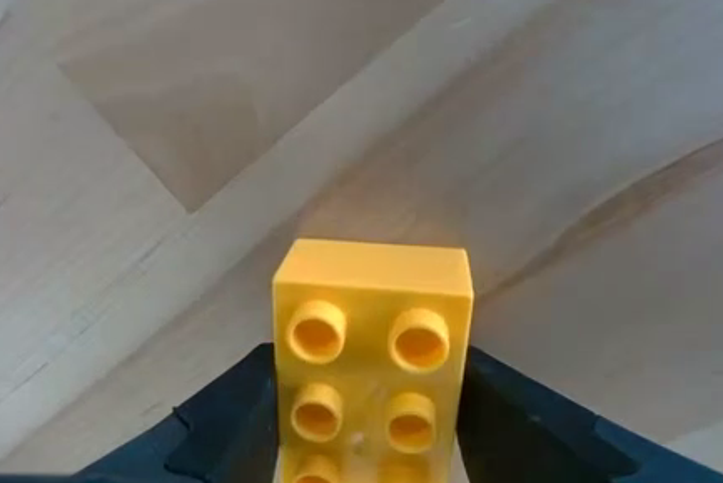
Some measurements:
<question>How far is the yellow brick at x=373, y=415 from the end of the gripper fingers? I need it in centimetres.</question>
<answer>2.0</answer>
